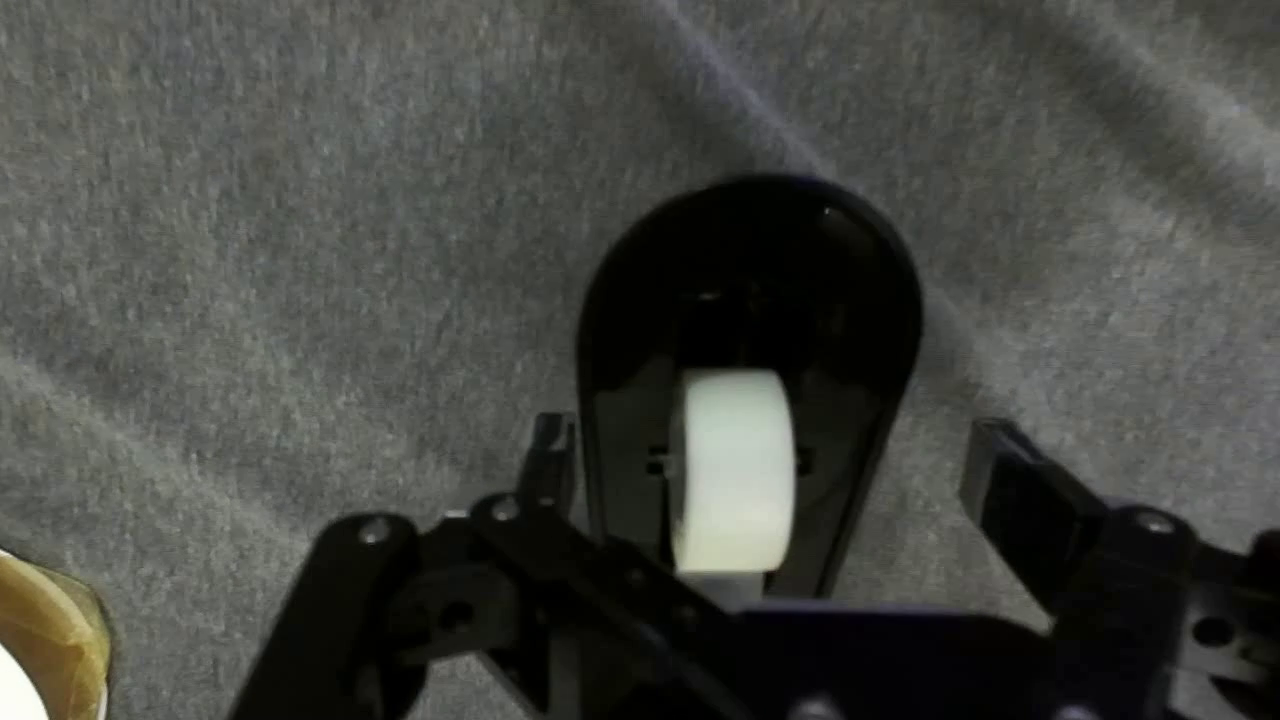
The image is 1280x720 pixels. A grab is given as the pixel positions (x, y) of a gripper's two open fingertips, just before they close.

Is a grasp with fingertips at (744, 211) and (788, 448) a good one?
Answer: No

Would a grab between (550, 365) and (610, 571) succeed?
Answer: No

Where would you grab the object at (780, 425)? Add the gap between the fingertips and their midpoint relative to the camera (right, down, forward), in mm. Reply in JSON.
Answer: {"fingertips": [[634, 446], [818, 447]], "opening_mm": 46, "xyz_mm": [21, 21, 184]}

